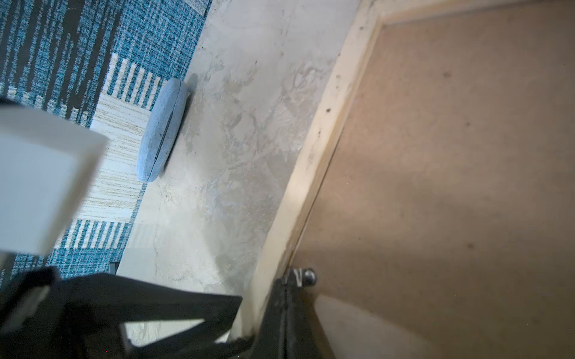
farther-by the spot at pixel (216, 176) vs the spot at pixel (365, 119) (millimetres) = 114
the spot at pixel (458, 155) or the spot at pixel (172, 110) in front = spot at pixel (458, 155)
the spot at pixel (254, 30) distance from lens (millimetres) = 209
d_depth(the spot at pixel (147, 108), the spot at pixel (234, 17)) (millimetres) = 162
